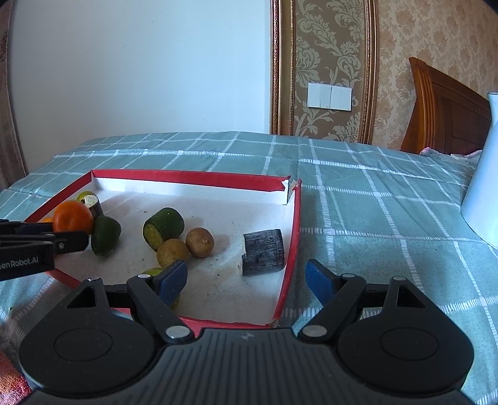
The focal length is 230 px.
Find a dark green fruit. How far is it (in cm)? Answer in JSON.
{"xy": [105, 234], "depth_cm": 19.2}
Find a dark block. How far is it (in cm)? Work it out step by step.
Position in the image: (263, 251)
Opposite edges: (241, 256), (284, 249)
Apparent span = √((284 − 241)² + (256 − 249)²) = 44 px
True span ≈ 3.2 cm
Depth = focal length × true span ÷ apparent span = 230 × 3.2 ÷ 44 = 16.7 cm
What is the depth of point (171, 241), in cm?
18.4
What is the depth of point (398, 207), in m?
0.28
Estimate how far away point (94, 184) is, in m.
0.32
